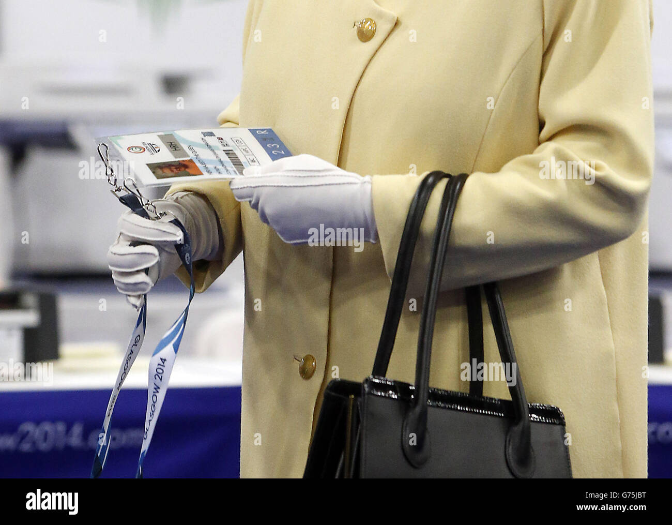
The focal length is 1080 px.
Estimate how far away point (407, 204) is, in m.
1.049
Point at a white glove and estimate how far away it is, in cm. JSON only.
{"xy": [308, 198], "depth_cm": 108.2}
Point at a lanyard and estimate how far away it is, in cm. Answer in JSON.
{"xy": [136, 343], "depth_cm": 115.8}
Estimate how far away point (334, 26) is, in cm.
118.6
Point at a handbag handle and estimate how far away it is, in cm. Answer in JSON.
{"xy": [423, 361], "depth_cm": 98.3}
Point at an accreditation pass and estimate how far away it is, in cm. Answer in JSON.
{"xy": [193, 153], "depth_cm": 111.2}
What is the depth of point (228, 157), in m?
1.129
